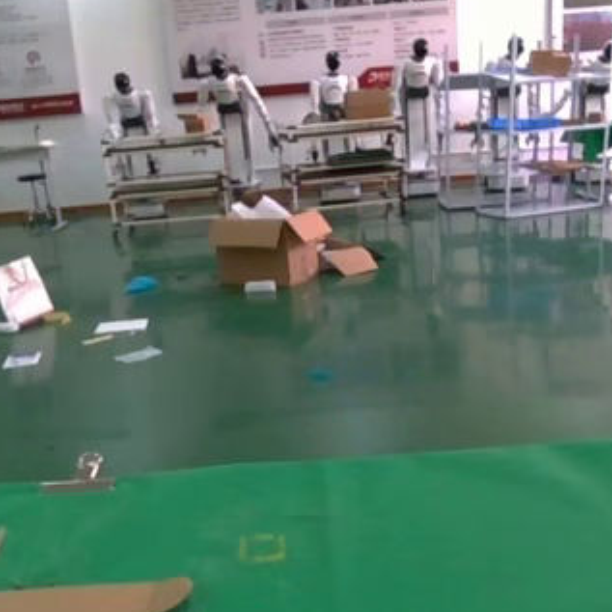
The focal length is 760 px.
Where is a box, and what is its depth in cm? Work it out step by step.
Pixel: (255, 251)
Endpoints: (216, 255), (316, 247)
Span in pixels = sqrt((316 - 216)**2 + (255 - 247)**2) = 100 px
Real span ~ 59.9 cm
Depth = focal length * real span / span in pixels = 760 * 59.9 / 100 = 455.2 cm
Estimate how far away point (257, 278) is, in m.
4.47
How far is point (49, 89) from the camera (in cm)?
660.8
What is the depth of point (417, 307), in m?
4.26
